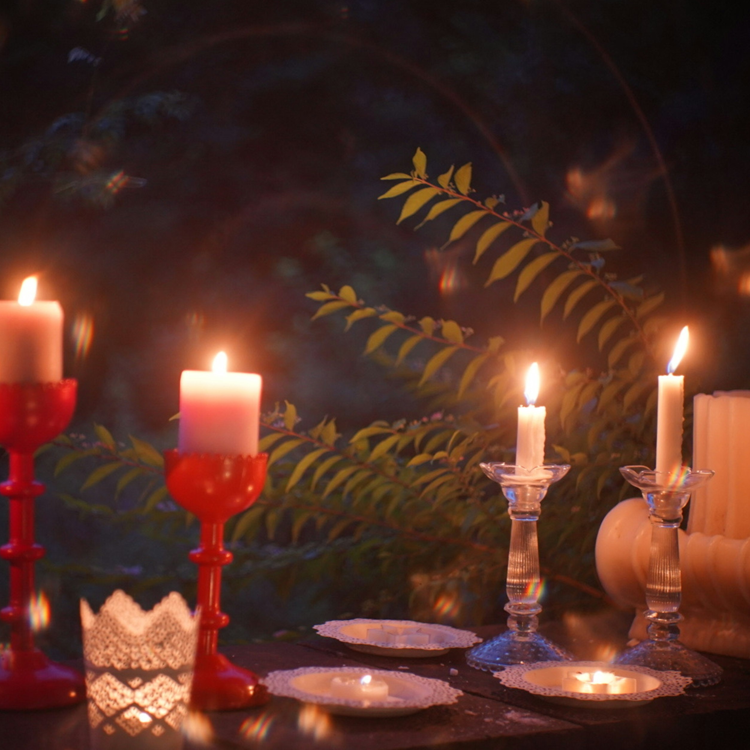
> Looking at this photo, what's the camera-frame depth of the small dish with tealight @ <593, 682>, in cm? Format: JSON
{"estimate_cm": 130.3}
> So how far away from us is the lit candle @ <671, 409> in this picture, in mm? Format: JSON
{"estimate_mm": 1393}
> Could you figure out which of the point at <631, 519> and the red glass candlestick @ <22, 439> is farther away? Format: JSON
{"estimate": "point at <631, 519>"}
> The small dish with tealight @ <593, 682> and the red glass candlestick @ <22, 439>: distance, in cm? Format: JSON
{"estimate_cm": 48.7}
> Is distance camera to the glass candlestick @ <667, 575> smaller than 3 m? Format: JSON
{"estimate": true}
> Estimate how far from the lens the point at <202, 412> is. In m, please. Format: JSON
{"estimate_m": 1.235}
